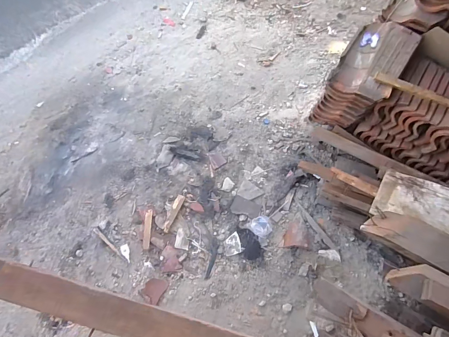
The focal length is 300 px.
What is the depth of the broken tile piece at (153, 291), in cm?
132.5
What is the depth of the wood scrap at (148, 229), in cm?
142.0
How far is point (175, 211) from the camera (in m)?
1.442
